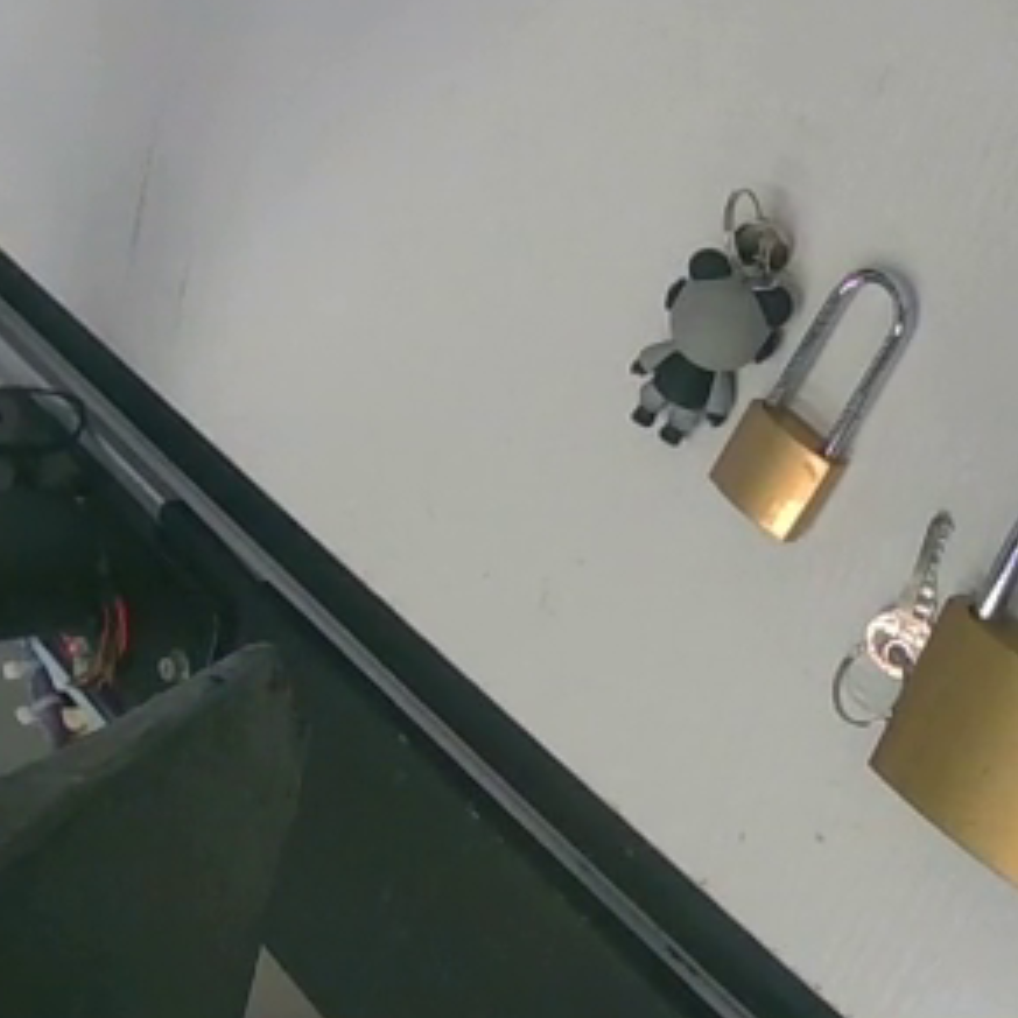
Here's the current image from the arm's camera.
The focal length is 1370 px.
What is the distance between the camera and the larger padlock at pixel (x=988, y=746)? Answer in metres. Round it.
Approximately 0.32 m

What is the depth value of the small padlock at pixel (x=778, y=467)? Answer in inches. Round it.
Approximately 14 in

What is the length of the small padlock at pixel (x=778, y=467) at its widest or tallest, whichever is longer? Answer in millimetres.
Approximately 72 mm

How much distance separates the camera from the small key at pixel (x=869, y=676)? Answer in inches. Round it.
Approximately 14 in

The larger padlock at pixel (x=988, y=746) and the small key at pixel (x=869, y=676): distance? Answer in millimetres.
Approximately 45 mm

